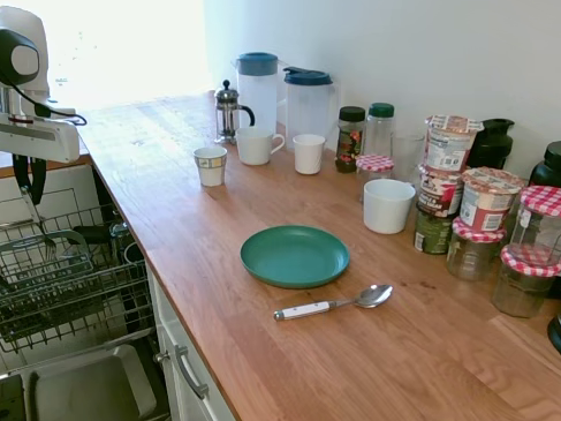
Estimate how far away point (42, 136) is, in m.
0.848
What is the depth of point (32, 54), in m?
0.760
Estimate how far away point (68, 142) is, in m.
0.842
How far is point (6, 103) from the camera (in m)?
0.810
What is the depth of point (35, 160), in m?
0.874
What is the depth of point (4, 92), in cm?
80.5
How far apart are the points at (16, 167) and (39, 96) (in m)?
0.156
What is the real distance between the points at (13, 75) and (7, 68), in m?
0.014
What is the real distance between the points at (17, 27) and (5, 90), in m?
0.114
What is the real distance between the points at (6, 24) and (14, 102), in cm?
12.9
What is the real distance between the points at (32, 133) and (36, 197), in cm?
13.1
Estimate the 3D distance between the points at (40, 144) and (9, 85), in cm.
12.9
